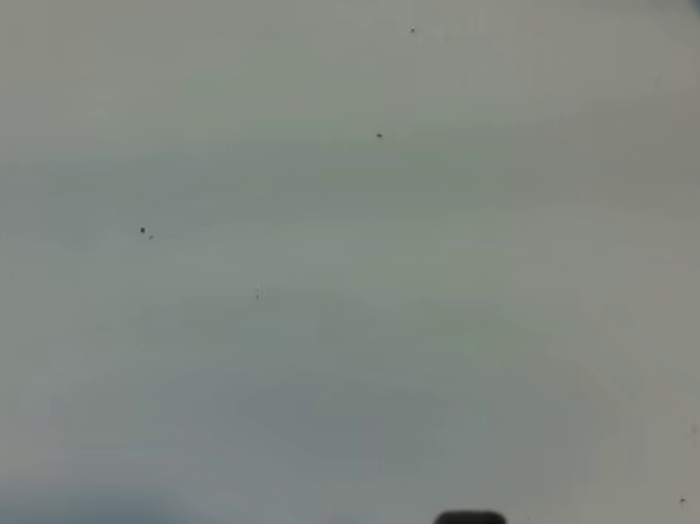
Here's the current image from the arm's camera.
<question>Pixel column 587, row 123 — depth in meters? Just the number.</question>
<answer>0.377</answer>
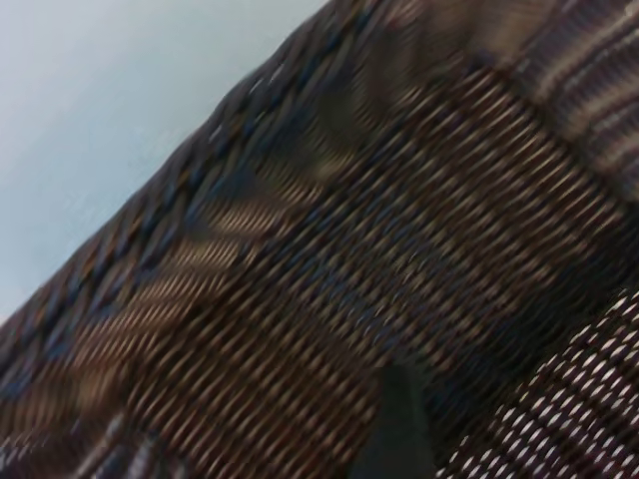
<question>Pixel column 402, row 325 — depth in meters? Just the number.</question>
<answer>0.283</answer>
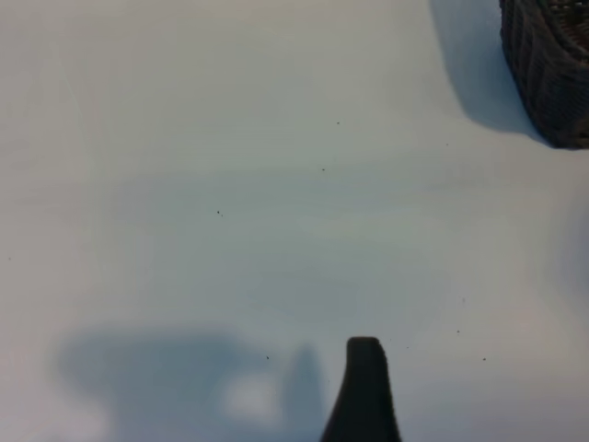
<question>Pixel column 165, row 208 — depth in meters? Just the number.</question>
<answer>0.362</answer>
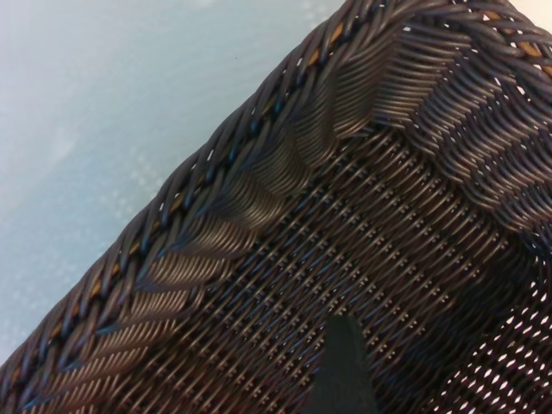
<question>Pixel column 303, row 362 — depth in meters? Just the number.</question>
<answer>0.295</answer>
